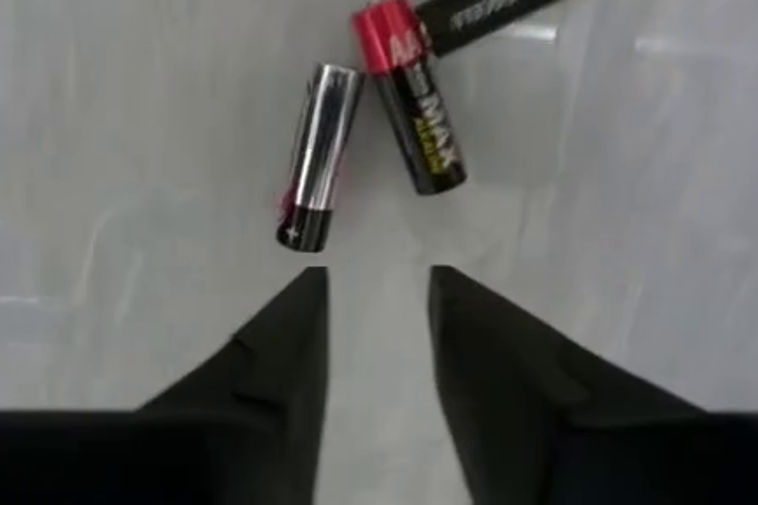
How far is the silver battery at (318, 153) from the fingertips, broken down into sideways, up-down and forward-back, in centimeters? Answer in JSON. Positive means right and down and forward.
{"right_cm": -1.1, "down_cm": -1.8, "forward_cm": 3.6}
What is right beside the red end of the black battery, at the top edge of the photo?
Another dark battery, partly cut off by the top edge, is next to the red end.
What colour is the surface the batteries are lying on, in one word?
Grey
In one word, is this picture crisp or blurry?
Blurry
